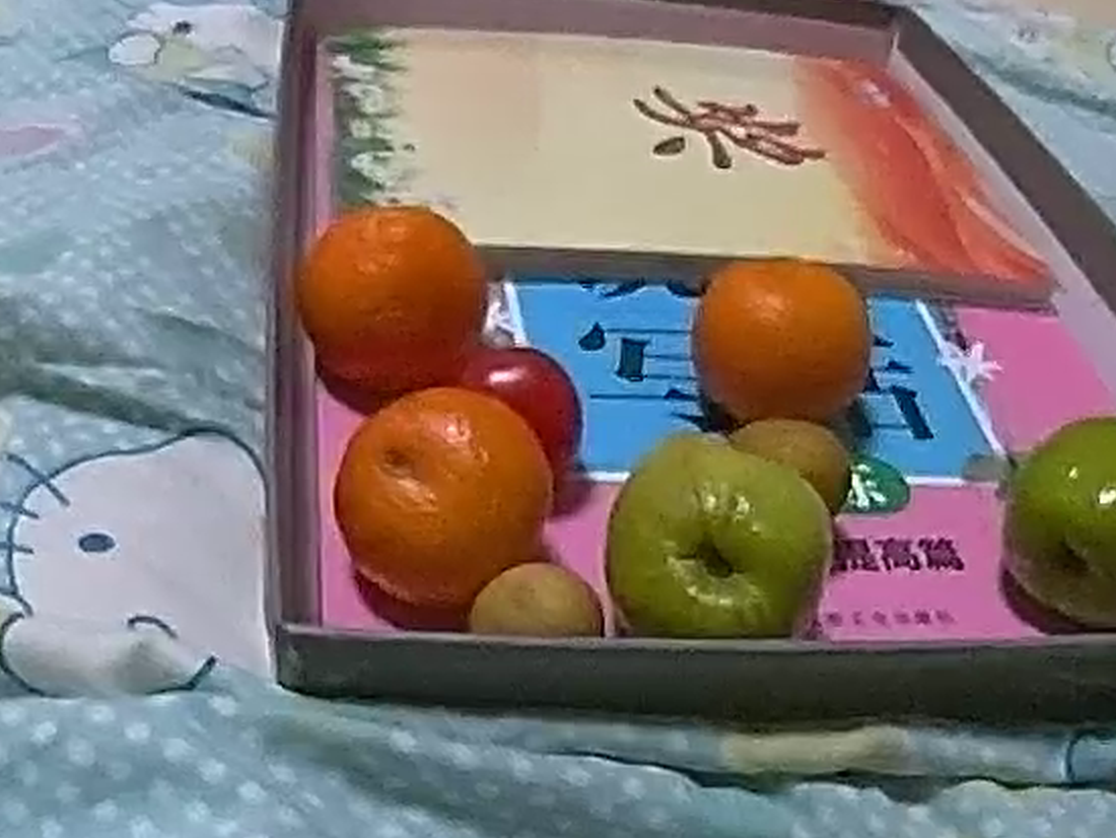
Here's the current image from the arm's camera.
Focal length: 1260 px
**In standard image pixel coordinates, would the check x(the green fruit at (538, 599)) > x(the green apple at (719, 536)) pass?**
no

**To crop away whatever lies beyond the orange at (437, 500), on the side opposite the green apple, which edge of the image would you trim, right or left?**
left

